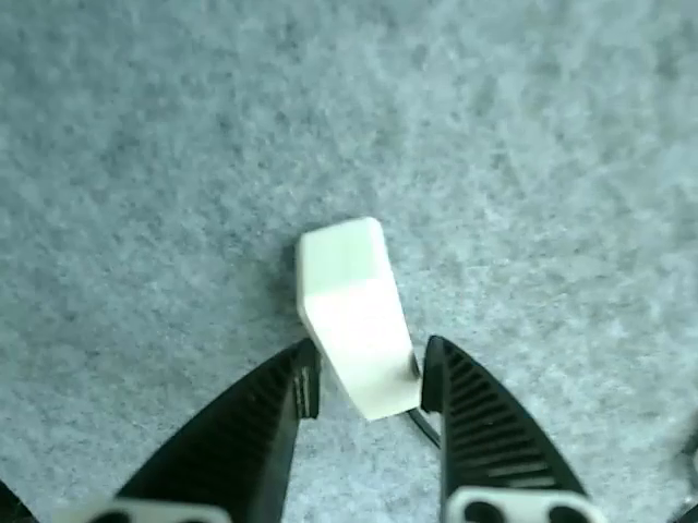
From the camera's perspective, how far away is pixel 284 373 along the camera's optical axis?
0.362 ft

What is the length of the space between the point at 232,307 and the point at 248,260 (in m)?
0.02

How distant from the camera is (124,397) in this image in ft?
0.56

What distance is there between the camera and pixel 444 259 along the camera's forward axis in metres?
0.13

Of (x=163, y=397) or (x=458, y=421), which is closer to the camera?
(x=458, y=421)

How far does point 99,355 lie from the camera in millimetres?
161

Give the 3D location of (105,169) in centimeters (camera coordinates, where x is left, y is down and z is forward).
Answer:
(6.4, -2.3, 12.4)

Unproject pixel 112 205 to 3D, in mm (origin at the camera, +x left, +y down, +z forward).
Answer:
(65, -15, 129)

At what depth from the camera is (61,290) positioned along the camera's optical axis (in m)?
0.14

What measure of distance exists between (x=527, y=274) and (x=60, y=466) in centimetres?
19.3

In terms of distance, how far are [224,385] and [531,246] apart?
0.11 m

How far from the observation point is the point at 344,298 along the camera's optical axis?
4.09 inches

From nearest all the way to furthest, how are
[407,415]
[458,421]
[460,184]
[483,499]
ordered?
[483,499], [458,421], [460,184], [407,415]

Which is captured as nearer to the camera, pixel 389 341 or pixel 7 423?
pixel 389 341

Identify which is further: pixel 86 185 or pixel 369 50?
pixel 86 185

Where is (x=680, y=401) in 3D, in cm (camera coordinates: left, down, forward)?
(-10.4, 4.5, 16.0)

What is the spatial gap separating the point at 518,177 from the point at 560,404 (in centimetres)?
8.5

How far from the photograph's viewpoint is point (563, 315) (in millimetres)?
143

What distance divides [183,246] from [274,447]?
0.07 m

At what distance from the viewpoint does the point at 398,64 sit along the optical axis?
0.11 metres

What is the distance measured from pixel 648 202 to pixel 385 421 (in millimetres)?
107

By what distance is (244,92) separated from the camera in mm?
111

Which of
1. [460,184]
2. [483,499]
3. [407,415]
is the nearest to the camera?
[483,499]
